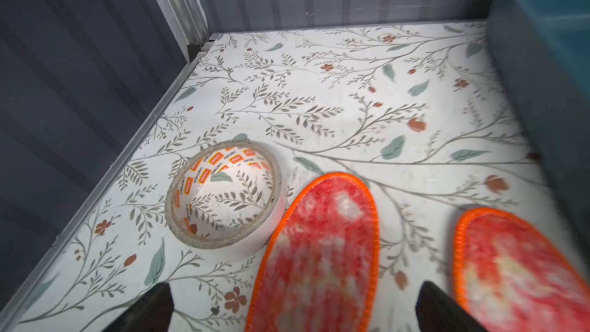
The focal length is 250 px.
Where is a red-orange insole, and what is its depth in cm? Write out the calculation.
Location: (314, 259)
Opposite edges: (259, 267), (376, 292)
Apparent span = √((376 − 259)² + (292 − 267)²) = 120 px
Physical span ≈ 7.3 cm
Depth = focal length × physical span / apparent span = 250 × 7.3 / 120 = 15.2 cm
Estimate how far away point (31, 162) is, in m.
0.255
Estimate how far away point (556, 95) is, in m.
0.155
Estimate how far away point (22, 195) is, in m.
0.249
